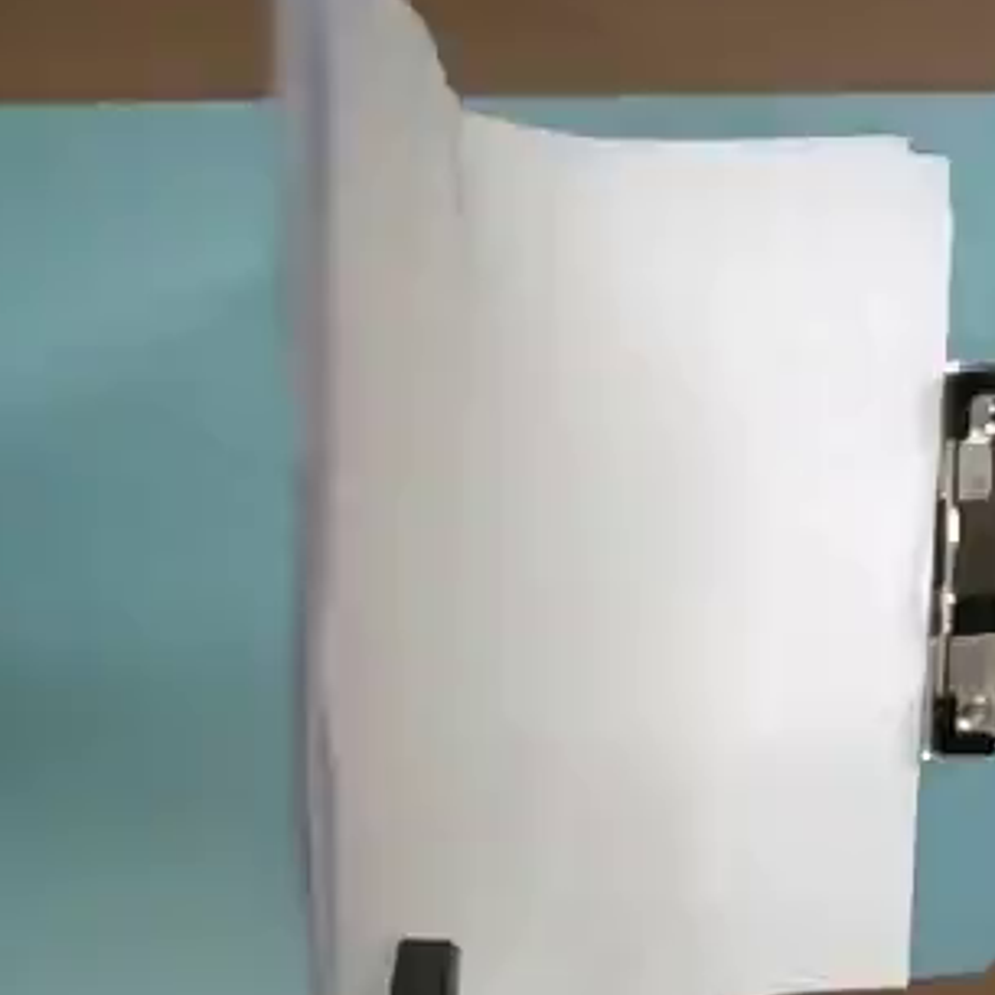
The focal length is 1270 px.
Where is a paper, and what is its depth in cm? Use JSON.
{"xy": [627, 383], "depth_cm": 28.7}
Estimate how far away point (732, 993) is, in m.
0.324
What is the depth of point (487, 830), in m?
0.302
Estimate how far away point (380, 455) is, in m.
0.278
